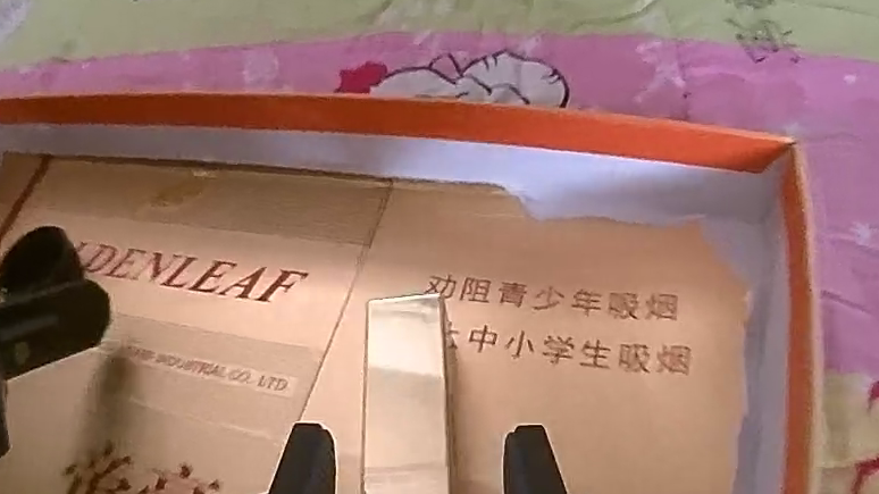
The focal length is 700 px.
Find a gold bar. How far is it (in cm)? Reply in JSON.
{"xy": [409, 365], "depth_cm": 15.1}
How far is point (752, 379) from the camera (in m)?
0.15
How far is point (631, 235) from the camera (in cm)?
18.1
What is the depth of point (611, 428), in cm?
15.2
